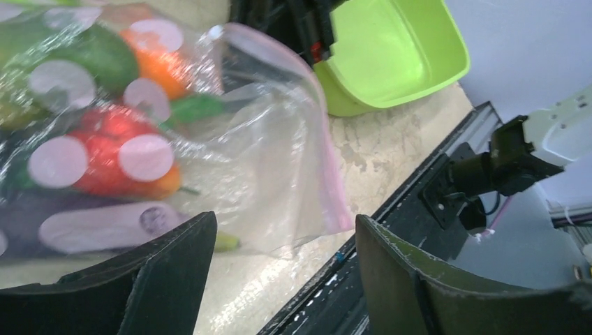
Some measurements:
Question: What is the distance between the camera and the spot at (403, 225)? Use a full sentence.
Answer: The camera sees the spot at (403, 225) at a depth of 41.8 centimetres.

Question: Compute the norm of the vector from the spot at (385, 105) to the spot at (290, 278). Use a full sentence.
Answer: Measured in 3D, the distance from the spot at (385, 105) to the spot at (290, 278) is 22.0 centimetres.

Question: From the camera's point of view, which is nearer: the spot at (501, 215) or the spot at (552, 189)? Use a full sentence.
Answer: Of the spot at (552, 189) and the spot at (501, 215), the one nearer the lens is the spot at (501, 215).

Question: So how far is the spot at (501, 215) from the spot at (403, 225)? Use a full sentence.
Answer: A straight line from the spot at (501, 215) to the spot at (403, 225) would be 26.4 centimetres long.

